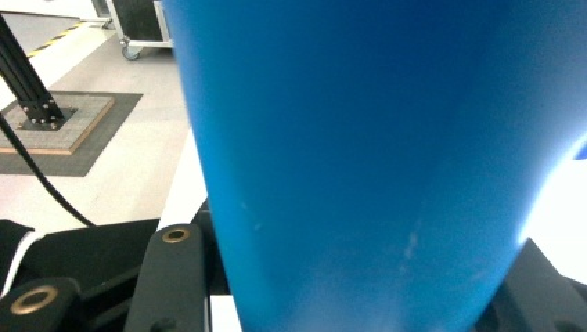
(1) How far from the camera would you say the point at (512, 137) is (mm)?
Solution: Estimated at 40 mm.
(2) How much larger is the depth of the point at (170, 245) than that of the point at (396, 127) (mm)?
Solution: Around 35 mm, I think.
(3) is the point at (75, 50) behind the point at (25, 82) depth-wise
Answer yes or no.
Solution: yes
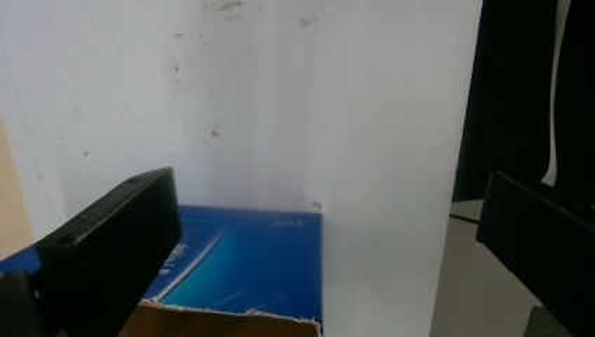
(4) How far from the camera would you say the point at (428, 233) is (mm)?
Solution: Estimated at 340 mm.
